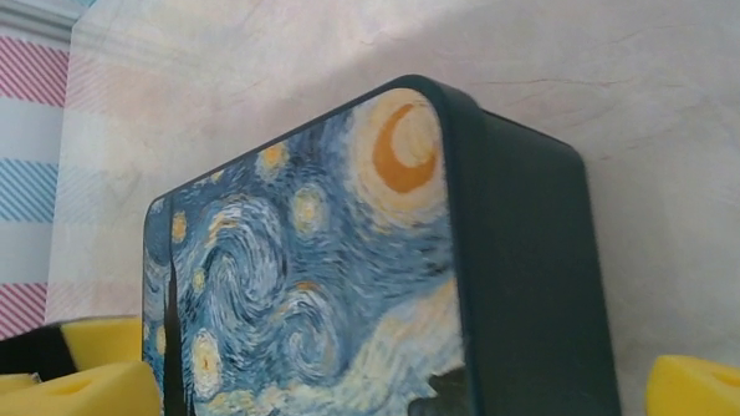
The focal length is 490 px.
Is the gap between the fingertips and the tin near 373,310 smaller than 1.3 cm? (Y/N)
N

